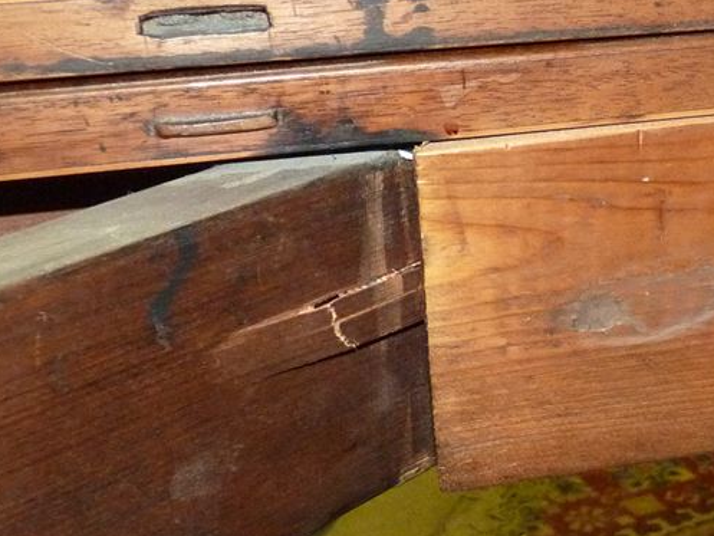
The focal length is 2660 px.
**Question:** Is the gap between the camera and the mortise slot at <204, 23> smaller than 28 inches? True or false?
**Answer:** false

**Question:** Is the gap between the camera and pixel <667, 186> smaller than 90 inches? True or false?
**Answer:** true

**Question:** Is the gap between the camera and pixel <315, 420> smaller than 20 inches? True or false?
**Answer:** false

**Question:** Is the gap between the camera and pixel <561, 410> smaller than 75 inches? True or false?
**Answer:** true

